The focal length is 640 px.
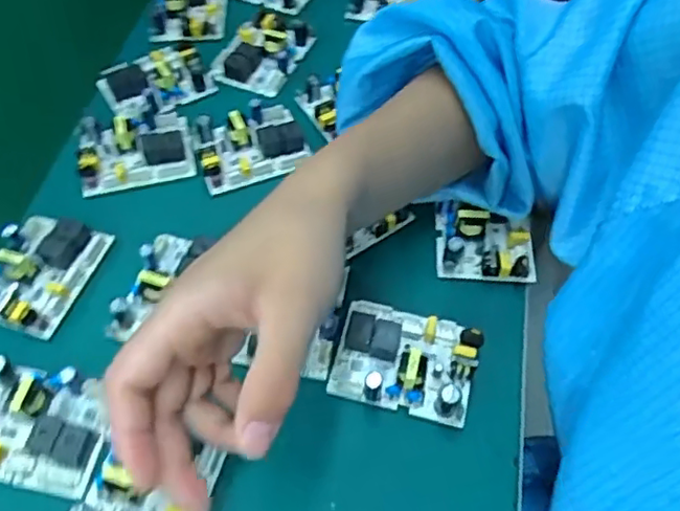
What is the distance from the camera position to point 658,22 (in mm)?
327

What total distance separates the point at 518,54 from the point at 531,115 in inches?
1.45

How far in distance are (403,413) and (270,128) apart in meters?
0.23

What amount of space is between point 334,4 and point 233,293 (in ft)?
1.37

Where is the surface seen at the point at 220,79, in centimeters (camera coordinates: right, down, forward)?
(-9.9, -14.6, 52.2)

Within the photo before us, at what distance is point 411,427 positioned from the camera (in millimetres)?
369

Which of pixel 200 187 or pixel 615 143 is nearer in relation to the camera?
pixel 615 143

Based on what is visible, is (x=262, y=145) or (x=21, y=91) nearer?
(x=262, y=145)

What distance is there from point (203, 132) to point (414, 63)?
0.17 meters

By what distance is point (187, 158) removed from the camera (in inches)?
18.37

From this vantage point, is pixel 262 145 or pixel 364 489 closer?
pixel 364 489

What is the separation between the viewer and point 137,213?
0.45 meters

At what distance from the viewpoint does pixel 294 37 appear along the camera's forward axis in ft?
1.83

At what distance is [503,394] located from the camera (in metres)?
0.38

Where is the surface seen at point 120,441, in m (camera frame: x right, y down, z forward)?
(-0.086, 0.073, 0.250)

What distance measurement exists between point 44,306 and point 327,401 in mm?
193

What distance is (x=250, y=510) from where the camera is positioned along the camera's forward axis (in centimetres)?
34.1

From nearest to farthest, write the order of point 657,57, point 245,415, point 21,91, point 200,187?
point 245,415 < point 657,57 < point 200,187 < point 21,91

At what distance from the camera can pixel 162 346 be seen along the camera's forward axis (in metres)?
0.25

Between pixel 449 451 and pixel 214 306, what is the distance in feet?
0.58

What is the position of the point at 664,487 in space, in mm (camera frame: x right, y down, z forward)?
(149, 106, 303)

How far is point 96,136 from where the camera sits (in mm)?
481

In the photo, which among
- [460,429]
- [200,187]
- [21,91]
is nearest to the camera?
[460,429]
